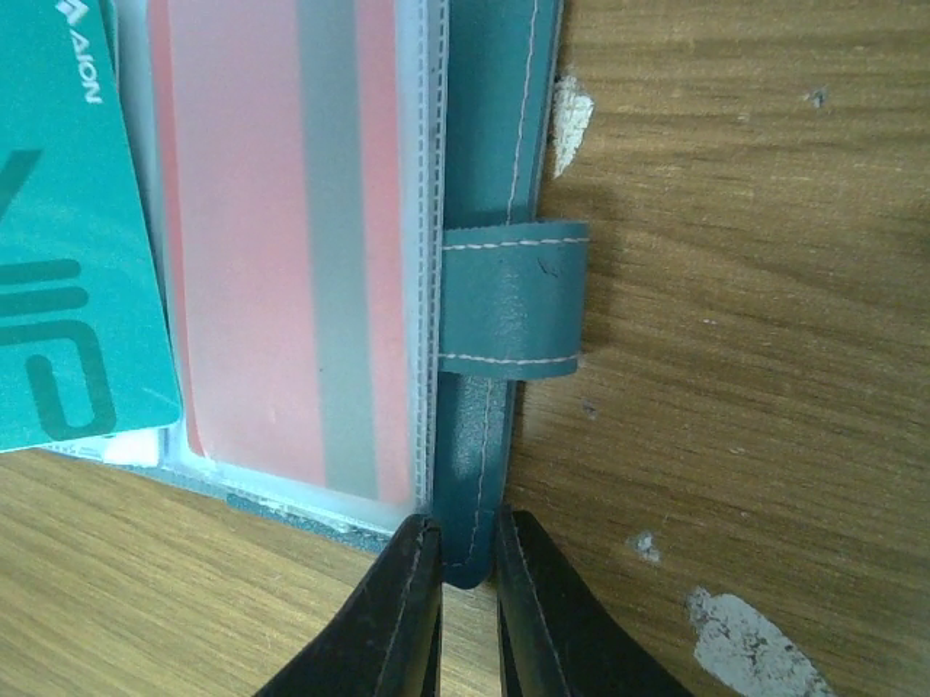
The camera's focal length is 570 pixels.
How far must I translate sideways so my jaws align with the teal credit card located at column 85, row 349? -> 7.2 cm left
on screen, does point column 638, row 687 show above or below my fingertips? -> Below
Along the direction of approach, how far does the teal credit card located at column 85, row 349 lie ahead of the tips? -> About 2.4 cm
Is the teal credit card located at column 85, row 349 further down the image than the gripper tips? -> No
